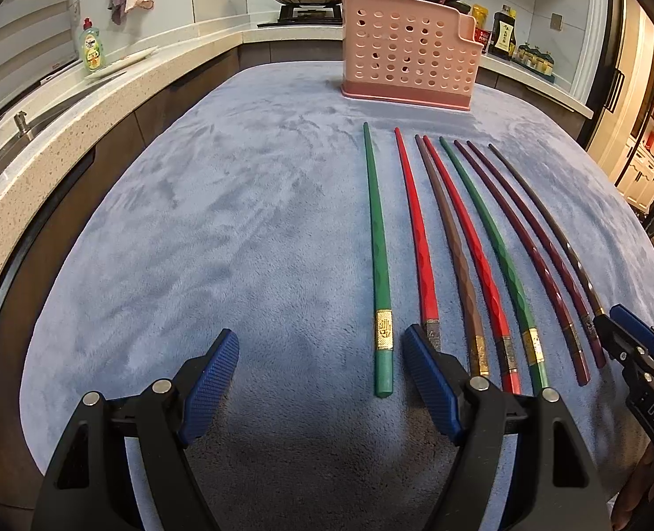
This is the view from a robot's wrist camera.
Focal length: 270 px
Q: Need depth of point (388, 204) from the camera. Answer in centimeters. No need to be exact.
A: Roughly 17 cm from the viewpoint.
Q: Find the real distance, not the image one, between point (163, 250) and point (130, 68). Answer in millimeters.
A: They're about 489 mm apart.
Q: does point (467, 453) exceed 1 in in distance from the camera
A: yes
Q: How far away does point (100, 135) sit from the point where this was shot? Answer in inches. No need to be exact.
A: It's about 8 in away.
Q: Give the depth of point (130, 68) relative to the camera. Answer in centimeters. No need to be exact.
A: I'd say 31 cm.
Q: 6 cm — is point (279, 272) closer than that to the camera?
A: no
